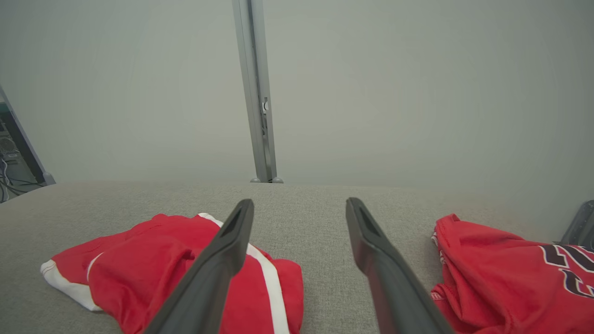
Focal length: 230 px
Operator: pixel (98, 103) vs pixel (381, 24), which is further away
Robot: pixel (98, 103)
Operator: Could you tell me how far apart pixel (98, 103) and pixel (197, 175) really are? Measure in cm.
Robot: 41.4 centimeters
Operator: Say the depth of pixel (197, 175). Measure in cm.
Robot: 84.6 centimeters
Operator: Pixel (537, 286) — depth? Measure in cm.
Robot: 18.1 centimeters
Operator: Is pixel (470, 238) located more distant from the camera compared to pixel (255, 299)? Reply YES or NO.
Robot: YES
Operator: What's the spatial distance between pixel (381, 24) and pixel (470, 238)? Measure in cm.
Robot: 54.1 centimeters
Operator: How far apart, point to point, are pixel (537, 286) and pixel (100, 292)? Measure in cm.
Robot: 36.8 centimeters
